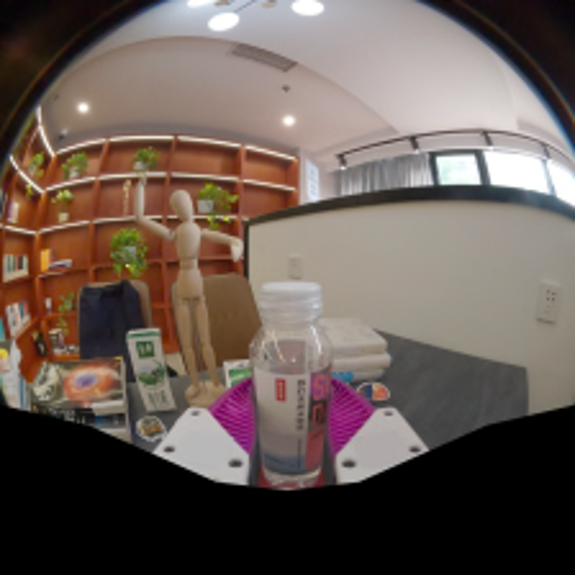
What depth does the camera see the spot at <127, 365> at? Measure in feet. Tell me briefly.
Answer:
Looks like 1.9ft.
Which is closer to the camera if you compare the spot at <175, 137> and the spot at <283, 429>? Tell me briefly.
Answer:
The spot at <283, 429>, I think.
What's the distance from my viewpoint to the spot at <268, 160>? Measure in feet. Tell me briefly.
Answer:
Depth: 8.1ft.
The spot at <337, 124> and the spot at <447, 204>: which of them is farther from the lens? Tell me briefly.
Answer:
Farther: the spot at <337, 124>
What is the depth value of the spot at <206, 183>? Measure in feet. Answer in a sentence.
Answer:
Its depth is about 6.9ft.
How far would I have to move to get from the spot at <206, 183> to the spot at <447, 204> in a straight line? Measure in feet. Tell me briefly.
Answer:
roughly 7.4ft
